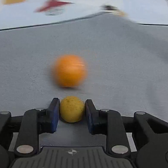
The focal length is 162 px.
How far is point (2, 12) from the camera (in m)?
0.344
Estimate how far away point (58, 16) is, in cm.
30.8
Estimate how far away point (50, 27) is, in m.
0.283
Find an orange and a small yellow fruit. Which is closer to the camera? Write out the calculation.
Orange: pixel (69, 71), depth ≈ 17.3 cm
Small yellow fruit: pixel (72, 108), depth ≈ 12.6 cm
Compare the depths: 12.6 < 17.3
Closer: small yellow fruit
